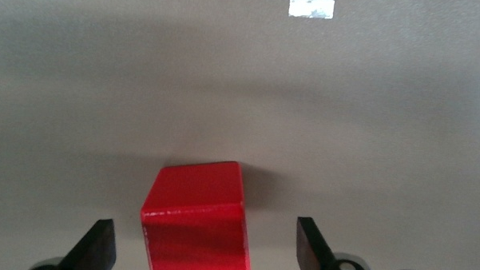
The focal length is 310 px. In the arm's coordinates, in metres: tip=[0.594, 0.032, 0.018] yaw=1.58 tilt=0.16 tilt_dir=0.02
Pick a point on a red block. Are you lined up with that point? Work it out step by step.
Red block: pixel (193, 216)
Going straight down, the gripper lands at: (207, 224)
Offset right in the picture ≈ -0.005 m
Offset up in the picture ≈ 0.019 m
Picture right, in the arm's axes = (cos(yaw), sin(yaw)) = (cos(1.58), sin(1.58)) = (-0.009, 1.000)
Picture up, in the arm's axes = (-sin(yaw), cos(yaw)) = (-1.000, -0.009)
Move = offset right · picture right + offset up · picture up = -0.005 · (-0.009, 1.000) + 0.019 · (-1.000, -0.009) = (-0.019, -0.005) m
Goal = tip + move = (0.594, 0.032) + (-0.019, -0.005) = (0.575, 0.027) m
Length of the move = √((-0.019)² + (-0.005)²) = 0.01965 m
Lined up (within 0.02 m)? 0.01965 < 0.02, so yes
